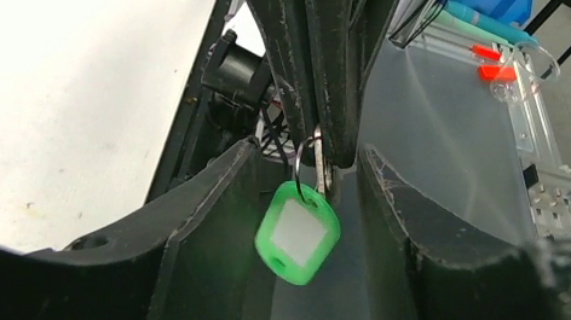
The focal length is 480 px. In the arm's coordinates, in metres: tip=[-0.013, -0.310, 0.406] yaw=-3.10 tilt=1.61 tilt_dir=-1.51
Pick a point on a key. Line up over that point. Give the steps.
Key: at (321, 162)
Where the gripper would land: (305, 151)
Offset right in the picture ≈ 0.001 m
Offset up in the picture ≈ -0.012 m
Picture right, in the arm's axes = (cos(yaw), sin(yaw)) = (cos(-3.10), sin(-3.10)) = (-0.999, -0.042)
Picture up, in the arm's axes = (-sin(yaw), cos(yaw)) = (0.042, -0.999)
Move = offset right × picture right + offset up × picture up = 0.001 × (-0.999, -0.042) + (-0.012) × (0.042, -0.999) = (-0.002, 0.012) m
Target = tip + move = (-0.013, -0.310) + (-0.002, 0.012) = (-0.015, -0.298) m
Length of the move = √((-0.002)² + 0.012²) = 0.012 m
Lined up to begin with (within 0.02 m)? 0.012 < 0.02, so yes
